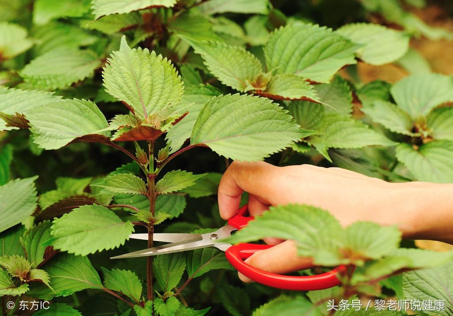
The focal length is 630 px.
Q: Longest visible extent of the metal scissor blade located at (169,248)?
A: About 98 millimetres
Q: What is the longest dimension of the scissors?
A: About 193 millimetres
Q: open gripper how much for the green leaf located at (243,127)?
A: About 57 millimetres
